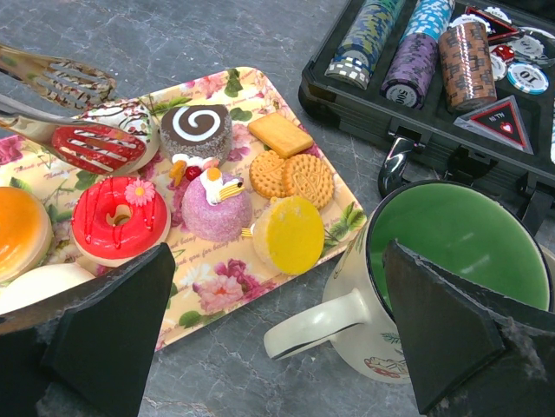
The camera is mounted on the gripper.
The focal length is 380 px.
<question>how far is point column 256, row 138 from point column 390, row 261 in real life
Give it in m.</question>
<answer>Approximately 0.233 metres</answer>
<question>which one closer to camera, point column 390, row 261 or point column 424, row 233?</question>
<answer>Point column 390, row 261</answer>
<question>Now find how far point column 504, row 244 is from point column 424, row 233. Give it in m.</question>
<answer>Approximately 0.052 metres</answer>
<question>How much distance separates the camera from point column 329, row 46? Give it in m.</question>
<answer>Approximately 0.353 metres</answer>
